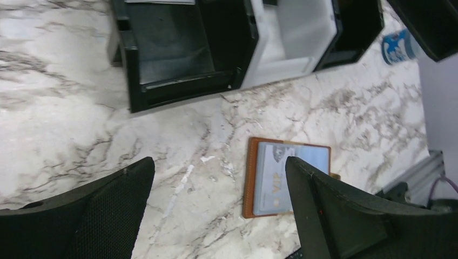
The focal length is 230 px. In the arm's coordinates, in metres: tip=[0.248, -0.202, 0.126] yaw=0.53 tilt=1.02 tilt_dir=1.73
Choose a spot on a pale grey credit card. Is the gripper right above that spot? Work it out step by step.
Pale grey credit card: at (272, 200)
Spot straight below the gripper: (166, 154)
Offset right in the image: about 0.138 m
Offset up in the image: about -0.065 m
Image right, in the arm's axes = (cos(yaw), sin(yaw)) = (cos(0.53), sin(0.53)) = (0.863, 0.506)
Image up, in the arm's axes = (-sin(yaw), cos(yaw)) = (-0.506, 0.863)
Move = offset right * image right + offset up * image up = 0.138 * (0.863, 0.506) + (-0.065) * (-0.506, 0.863) = (0.152, 0.014) m
Goal = tip + move = (0.248, -0.202) + (0.152, 0.014) = (0.400, -0.188) m
Length of the move = sqrt(0.152^2 + 0.014^2) = 0.153 m
Lined up (within 0.02 m)? 0.153 >= 0.02, so no
